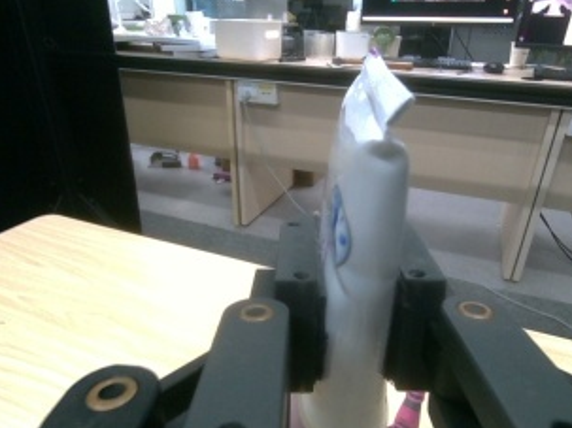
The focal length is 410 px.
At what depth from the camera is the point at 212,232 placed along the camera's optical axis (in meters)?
1.901

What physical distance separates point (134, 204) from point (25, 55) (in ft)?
1.835

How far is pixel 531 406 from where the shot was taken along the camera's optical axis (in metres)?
0.049

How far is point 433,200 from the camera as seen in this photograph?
220.6 cm

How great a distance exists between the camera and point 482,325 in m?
0.066

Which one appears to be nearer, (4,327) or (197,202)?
(4,327)

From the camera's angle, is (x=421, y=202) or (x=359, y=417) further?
(x=421, y=202)

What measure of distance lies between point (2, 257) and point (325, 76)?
847 millimetres

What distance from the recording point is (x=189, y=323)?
1.420 ft

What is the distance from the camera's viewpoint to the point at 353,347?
7.8 cm

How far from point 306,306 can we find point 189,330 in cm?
37.2

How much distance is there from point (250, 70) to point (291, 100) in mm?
401

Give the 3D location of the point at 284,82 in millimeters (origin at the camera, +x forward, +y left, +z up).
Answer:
(1181, 4, 379)

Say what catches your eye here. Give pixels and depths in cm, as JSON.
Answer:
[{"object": "tube", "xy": [365, 219], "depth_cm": 6.9}]

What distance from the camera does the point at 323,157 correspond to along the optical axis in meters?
1.656

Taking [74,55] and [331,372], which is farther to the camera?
[74,55]

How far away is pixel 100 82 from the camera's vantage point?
131.6 centimetres

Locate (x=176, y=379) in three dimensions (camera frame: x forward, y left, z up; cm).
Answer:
(6.7, 1.8, -2.7)
